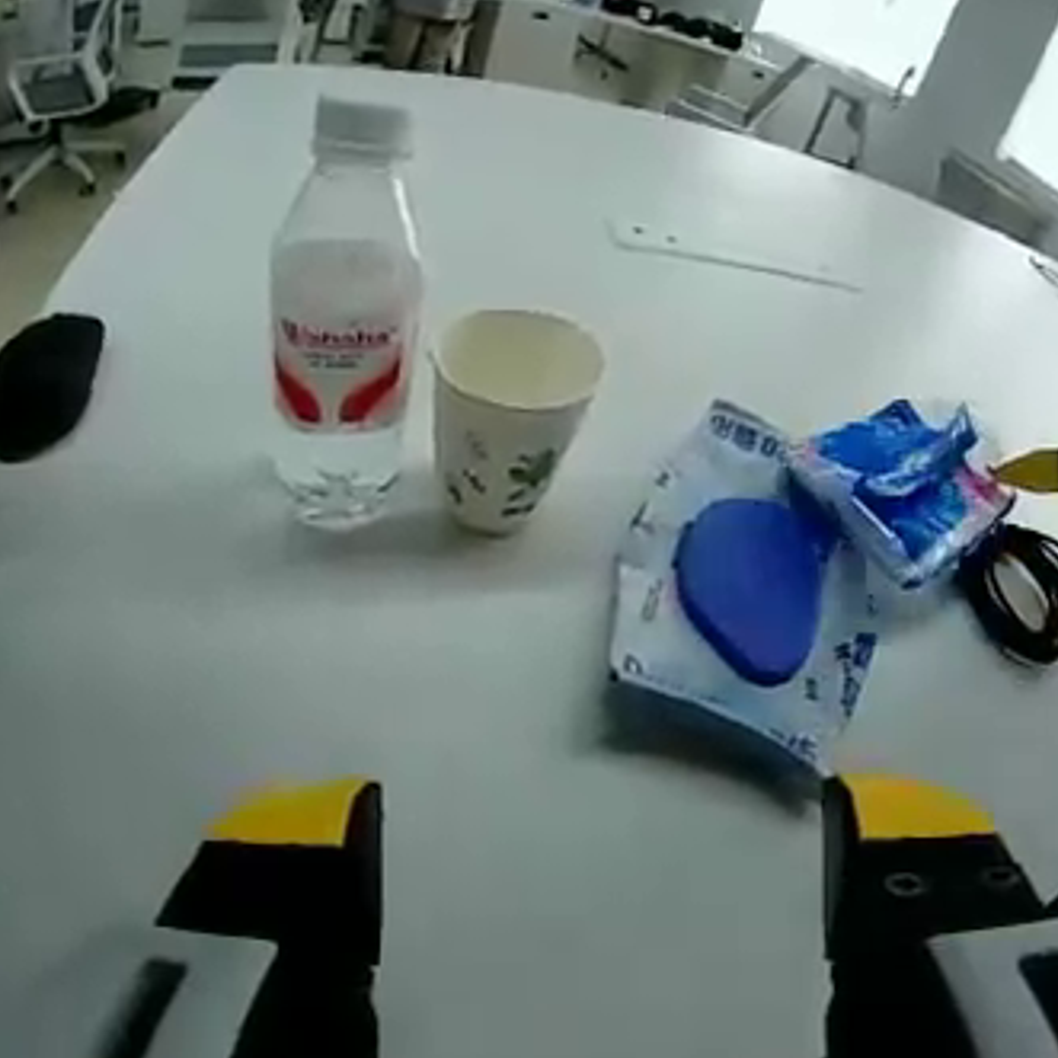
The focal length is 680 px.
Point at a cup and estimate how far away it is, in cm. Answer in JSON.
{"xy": [516, 372], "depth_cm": 29.2}
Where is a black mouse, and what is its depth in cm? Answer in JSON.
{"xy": [43, 378], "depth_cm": 24.6}
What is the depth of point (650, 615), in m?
0.280
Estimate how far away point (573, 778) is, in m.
0.233
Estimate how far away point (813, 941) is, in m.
0.206
